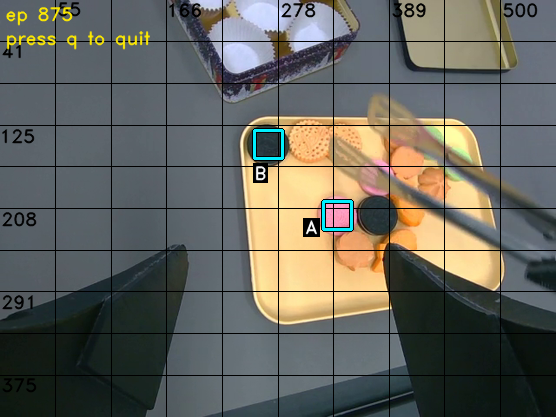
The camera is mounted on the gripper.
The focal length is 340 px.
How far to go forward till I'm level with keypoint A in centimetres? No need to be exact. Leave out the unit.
15
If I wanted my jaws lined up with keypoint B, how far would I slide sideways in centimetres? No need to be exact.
left: 2
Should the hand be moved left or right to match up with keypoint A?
right
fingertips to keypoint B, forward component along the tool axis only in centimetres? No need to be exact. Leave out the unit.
21
